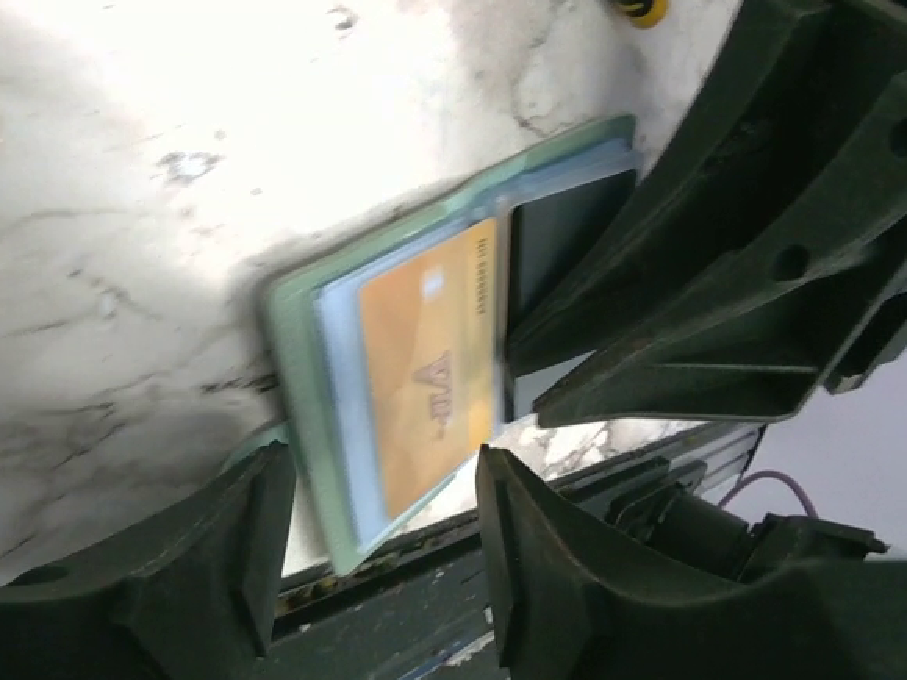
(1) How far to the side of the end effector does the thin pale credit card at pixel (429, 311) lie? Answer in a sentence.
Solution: In the left-right direction, the thin pale credit card at pixel (429, 311) is displaced from the claw by 1.2 cm to the right.
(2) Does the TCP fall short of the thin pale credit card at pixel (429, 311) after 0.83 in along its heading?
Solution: Yes.
